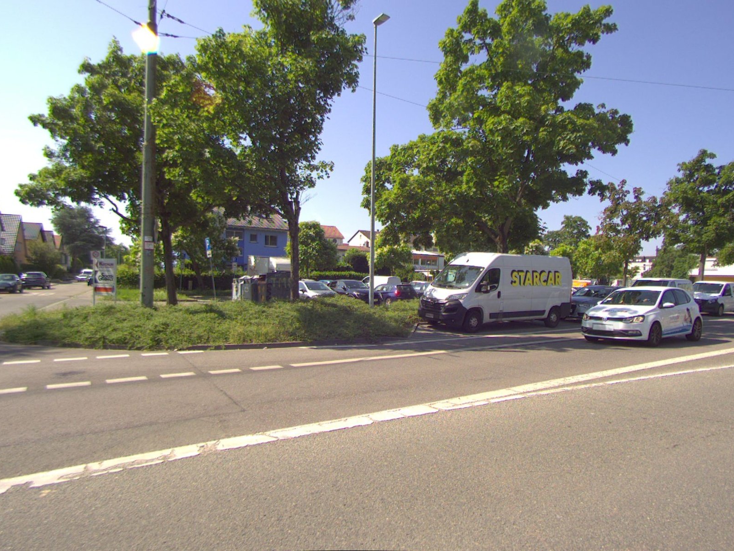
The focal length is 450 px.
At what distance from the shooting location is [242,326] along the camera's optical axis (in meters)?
10.5

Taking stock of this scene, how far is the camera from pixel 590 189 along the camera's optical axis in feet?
66.5

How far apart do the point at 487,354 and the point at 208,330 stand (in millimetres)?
6064

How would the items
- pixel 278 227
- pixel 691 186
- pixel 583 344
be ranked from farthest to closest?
1. pixel 278 227
2. pixel 691 186
3. pixel 583 344

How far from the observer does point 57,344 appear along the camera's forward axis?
940 centimetres

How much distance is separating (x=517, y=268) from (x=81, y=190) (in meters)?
15.4

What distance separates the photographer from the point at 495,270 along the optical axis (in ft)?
48.6

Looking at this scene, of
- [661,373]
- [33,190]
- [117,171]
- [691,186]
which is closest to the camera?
[661,373]

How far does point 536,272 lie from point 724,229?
21707 millimetres

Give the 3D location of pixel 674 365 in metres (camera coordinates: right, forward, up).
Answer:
(5.40, 8.12, -1.52)

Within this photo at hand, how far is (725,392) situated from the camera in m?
6.23

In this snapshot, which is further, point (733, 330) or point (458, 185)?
point (458, 185)

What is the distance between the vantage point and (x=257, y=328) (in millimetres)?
10420

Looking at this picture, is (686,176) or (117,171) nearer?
(117,171)

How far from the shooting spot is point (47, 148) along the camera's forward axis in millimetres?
16162

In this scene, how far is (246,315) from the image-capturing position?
11591 millimetres

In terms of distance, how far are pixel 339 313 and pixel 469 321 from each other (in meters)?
4.13

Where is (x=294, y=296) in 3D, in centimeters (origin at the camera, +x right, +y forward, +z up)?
(-224, 1386, -62)

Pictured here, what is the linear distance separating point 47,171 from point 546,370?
1892 cm

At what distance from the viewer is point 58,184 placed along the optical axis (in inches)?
606

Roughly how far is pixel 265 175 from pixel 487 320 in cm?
910

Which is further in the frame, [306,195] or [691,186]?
[691,186]

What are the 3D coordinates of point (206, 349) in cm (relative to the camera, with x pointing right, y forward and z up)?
(-321, 894, -143)
